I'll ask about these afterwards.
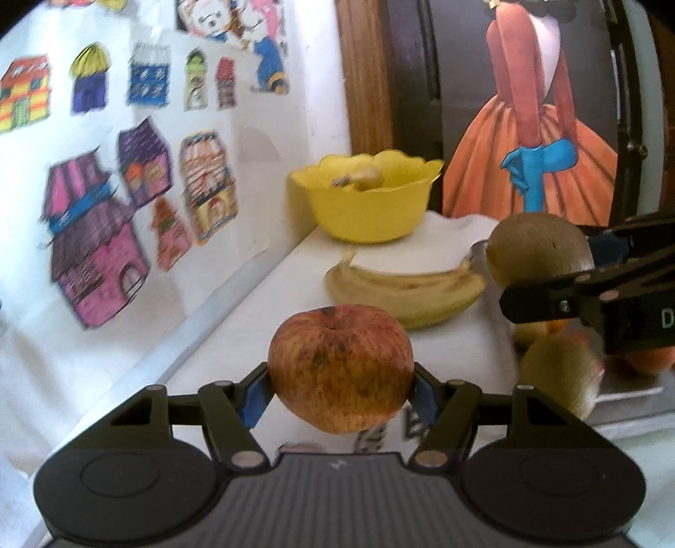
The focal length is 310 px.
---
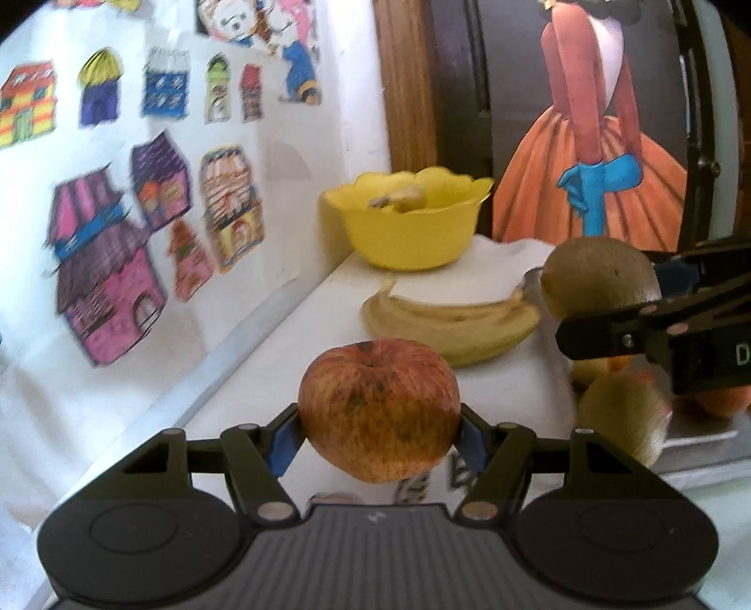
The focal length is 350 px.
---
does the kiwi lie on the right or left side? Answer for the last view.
right

